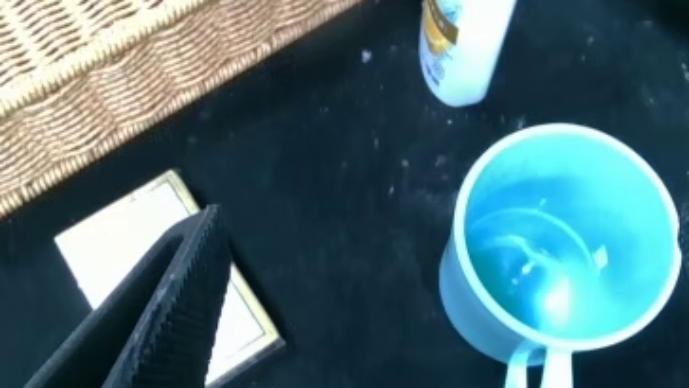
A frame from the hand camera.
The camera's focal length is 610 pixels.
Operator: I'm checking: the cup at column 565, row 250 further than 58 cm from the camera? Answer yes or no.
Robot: no
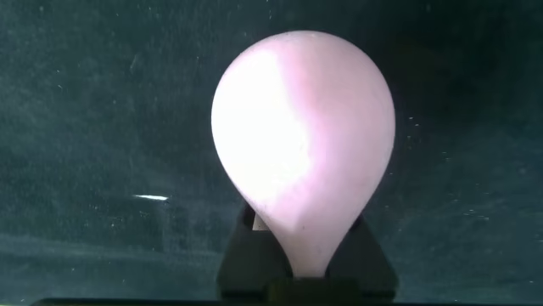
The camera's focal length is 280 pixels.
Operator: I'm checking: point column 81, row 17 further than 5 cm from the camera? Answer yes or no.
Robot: yes
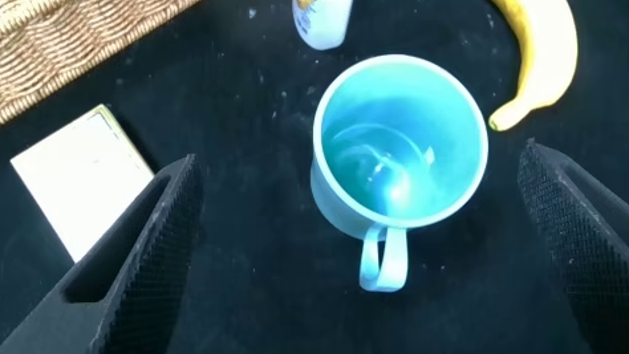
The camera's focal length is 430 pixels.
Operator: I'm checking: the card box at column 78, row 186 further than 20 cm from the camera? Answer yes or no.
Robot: yes
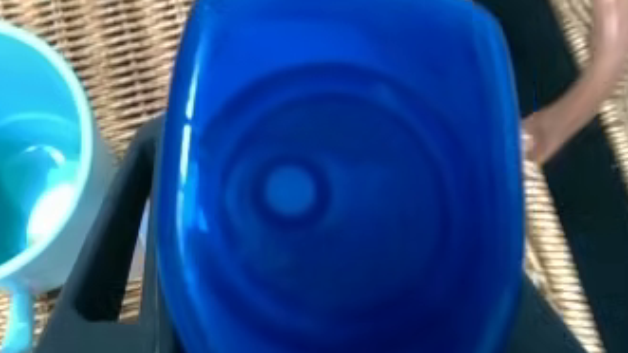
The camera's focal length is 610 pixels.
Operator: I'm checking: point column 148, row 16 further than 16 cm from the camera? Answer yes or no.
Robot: yes
